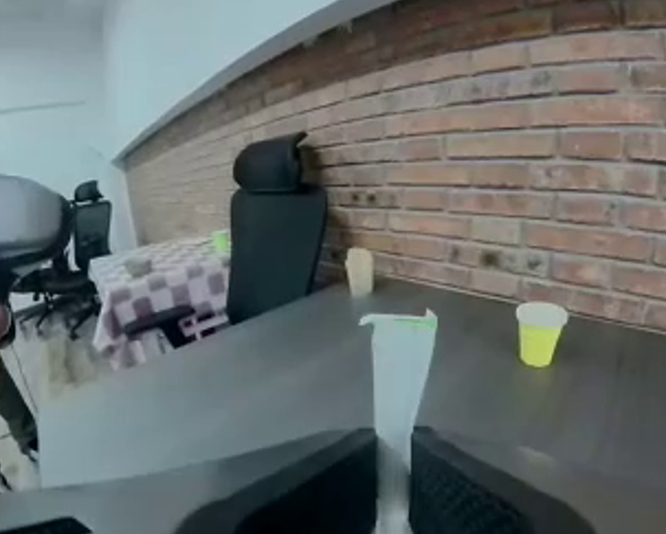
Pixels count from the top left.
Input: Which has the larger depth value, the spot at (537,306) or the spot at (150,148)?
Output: The spot at (150,148)
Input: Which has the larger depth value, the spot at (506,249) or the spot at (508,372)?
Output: The spot at (506,249)
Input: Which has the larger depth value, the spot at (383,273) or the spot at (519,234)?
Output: The spot at (383,273)
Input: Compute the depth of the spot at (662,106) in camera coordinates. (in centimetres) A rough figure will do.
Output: 33 centimeters
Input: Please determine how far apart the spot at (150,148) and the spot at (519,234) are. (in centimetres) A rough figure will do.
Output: 260 centimeters
